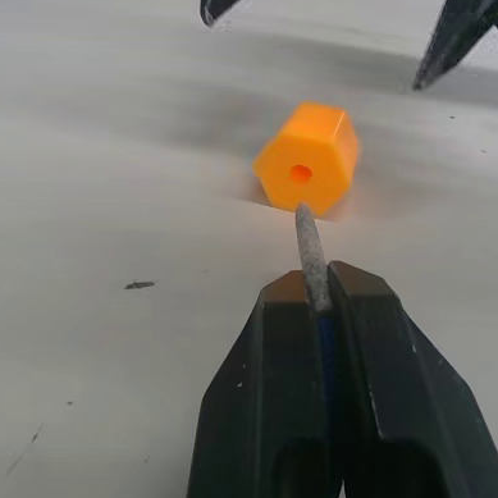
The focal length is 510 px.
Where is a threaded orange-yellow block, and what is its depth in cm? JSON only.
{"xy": [305, 167], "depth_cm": 16.7}
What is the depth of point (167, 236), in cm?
15.5
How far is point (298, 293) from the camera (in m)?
0.08
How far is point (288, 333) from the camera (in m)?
0.07
